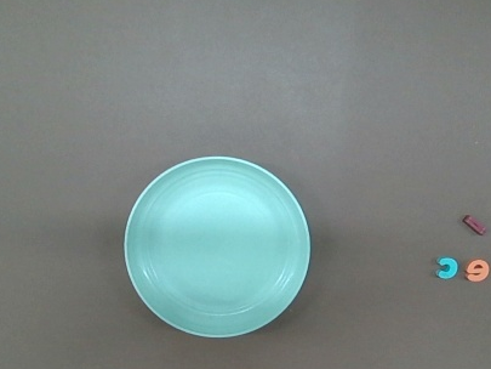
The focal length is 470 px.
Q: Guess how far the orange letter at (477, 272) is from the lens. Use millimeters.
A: Around 529 millimeters.
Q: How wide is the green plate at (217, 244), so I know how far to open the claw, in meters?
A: Around 0.20 meters.
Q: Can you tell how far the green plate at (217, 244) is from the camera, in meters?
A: Around 0.52 meters.
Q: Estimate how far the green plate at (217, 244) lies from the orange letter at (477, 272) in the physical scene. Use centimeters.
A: Around 29 centimeters.
